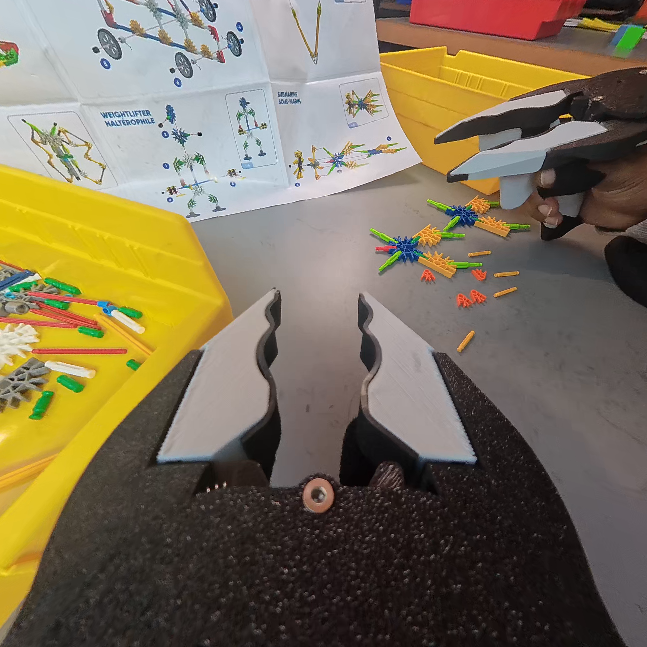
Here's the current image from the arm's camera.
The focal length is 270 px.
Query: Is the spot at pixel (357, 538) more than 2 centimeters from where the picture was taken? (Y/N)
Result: Y
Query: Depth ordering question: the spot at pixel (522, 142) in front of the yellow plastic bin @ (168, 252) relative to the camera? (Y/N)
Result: N
